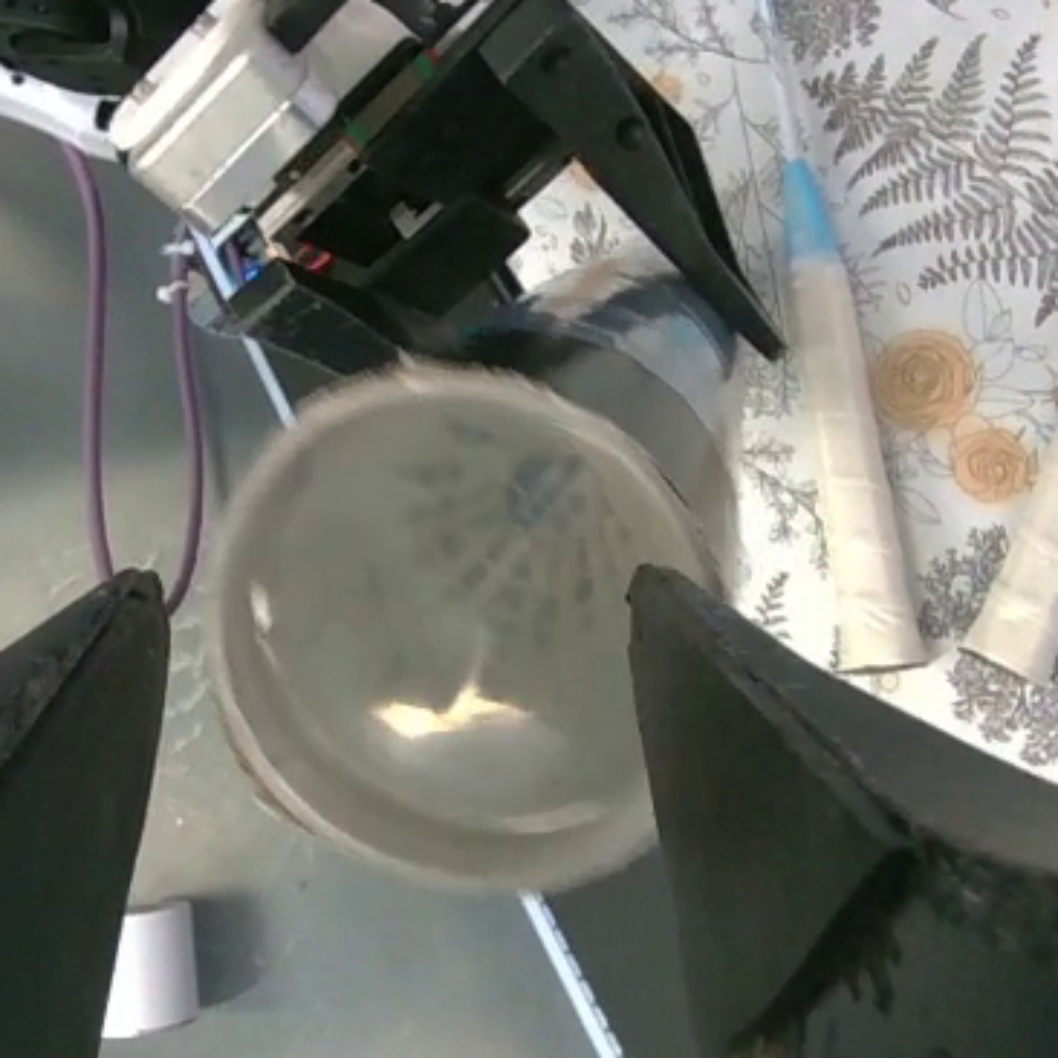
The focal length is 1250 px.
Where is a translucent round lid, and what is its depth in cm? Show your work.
Pixel: (455, 513)
Edge pixels: (396, 866), (508, 376)
Apparent size = √((508 - 396)² + (866 - 376)²) = 503 px
Real size ≈ 6.1 cm
Distance = focal length · real size / apparent size = 1250 · 6.1 / 503 = 15.2 cm
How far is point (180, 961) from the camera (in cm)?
59.5
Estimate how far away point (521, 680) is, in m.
0.151
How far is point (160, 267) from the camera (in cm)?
69.8
